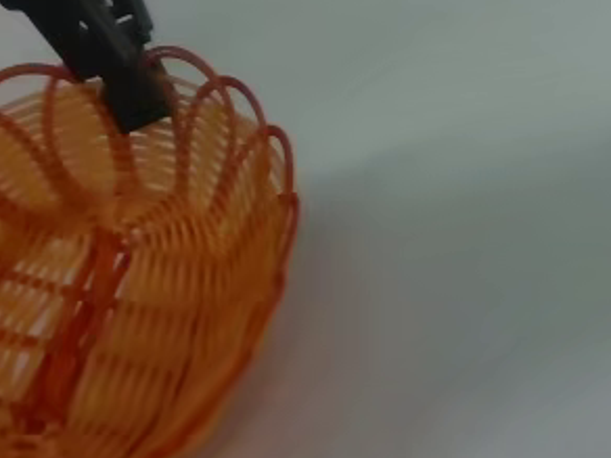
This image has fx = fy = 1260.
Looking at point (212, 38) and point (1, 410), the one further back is point (212, 38).
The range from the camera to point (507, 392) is 36.8 centimetres.
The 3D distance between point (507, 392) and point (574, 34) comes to 21.9 centimetres.
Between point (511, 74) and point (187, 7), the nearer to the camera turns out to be point (511, 74).
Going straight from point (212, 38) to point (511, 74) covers 15.5 centimetres.
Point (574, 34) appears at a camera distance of 53.4 centimetres.
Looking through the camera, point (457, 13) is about 57.2 centimetres away.
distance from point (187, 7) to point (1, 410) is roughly 31.1 centimetres
